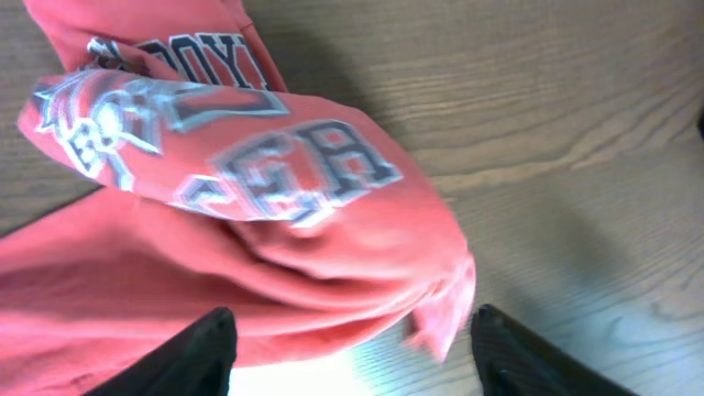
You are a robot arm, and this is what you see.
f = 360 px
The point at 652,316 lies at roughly 41.5 centimeters from the camera.
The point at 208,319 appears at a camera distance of 8.2 centimeters.
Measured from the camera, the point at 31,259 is 23.8 centimeters away.
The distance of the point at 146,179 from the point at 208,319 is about 12.2 centimeters.
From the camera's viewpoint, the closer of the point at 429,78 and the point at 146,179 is the point at 146,179.
